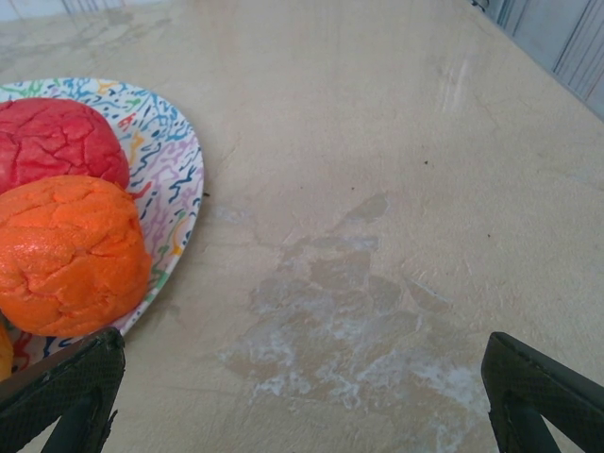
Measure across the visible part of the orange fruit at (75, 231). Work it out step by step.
Real span: about 5.9 cm
Edge pixels: (75, 176), (75, 335)
Span in the image = 335 - 176 = 159 px
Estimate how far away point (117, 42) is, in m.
0.33
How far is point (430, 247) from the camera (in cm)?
17.8
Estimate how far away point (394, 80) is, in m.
0.27
